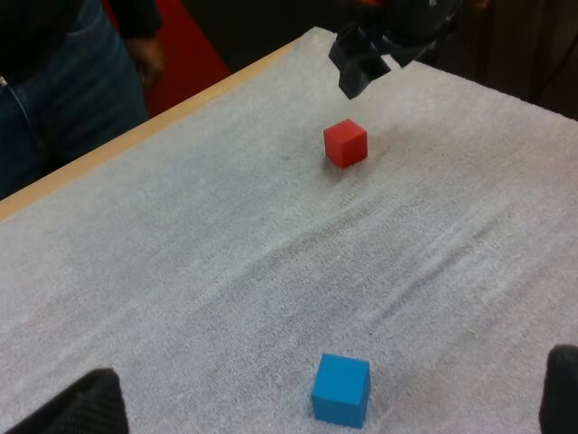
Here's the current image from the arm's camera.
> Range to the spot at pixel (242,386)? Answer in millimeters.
around 468 mm
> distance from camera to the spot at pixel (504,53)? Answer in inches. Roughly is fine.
around 61 in
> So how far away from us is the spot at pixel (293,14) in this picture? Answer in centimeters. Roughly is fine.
around 134 cm
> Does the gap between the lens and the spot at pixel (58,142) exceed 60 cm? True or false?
true
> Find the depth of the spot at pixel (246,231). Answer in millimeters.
around 590 mm
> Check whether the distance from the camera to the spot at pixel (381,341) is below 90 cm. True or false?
true
